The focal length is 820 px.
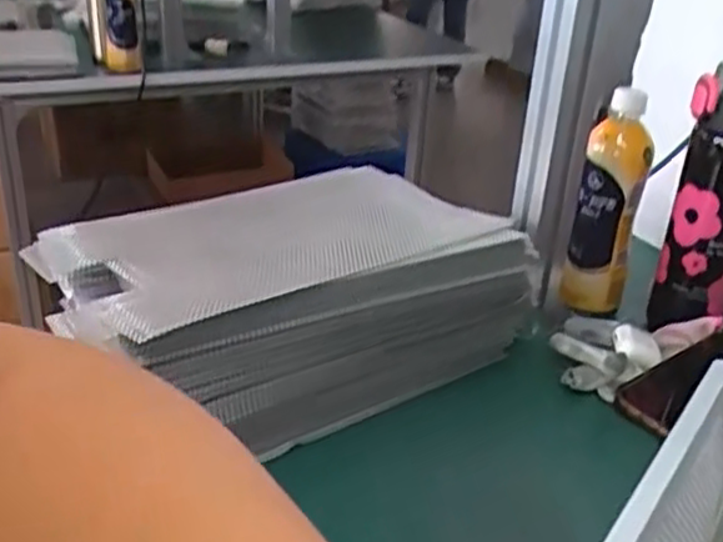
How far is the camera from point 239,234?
0.738 m

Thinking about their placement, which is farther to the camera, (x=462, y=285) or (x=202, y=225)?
(x=202, y=225)

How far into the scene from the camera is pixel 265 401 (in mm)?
592

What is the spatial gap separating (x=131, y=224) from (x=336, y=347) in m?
0.227

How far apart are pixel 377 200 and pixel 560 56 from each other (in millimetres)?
207

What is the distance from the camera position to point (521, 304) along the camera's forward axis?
71.5 cm

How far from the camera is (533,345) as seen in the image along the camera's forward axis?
773 mm

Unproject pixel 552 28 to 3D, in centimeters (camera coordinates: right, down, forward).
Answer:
(16.1, -20.5, 70.1)

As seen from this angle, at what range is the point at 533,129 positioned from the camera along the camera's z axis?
72.9 cm

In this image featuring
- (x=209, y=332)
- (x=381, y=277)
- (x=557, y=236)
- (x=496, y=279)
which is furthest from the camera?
(x=557, y=236)

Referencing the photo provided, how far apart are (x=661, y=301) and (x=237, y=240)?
416 mm

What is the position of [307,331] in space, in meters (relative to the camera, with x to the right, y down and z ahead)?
(-0.039, 0.044, 0.593)

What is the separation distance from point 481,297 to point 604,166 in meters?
0.220

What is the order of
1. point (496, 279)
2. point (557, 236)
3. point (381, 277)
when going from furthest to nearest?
point (557, 236) > point (496, 279) > point (381, 277)

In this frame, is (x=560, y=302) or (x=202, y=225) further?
(x=560, y=302)

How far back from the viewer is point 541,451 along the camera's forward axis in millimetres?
741

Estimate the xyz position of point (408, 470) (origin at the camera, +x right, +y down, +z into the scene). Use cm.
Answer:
(4.3, 18.0, 73.9)

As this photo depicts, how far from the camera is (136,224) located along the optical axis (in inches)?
27.85

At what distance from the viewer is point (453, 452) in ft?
2.434

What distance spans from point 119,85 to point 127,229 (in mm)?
968

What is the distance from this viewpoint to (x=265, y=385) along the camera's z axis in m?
0.589

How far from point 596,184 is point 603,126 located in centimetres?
5.6

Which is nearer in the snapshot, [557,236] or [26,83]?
[557,236]
